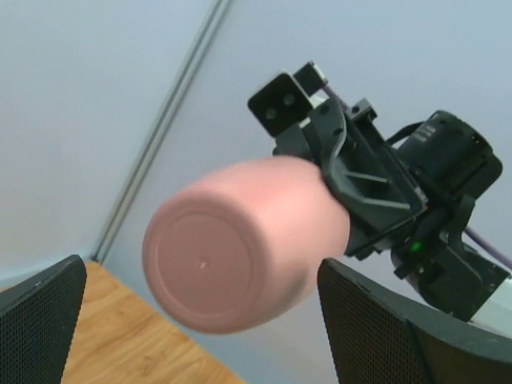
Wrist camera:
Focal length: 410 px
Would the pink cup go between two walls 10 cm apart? yes
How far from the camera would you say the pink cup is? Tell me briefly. Somewhere near 14.7 cm.
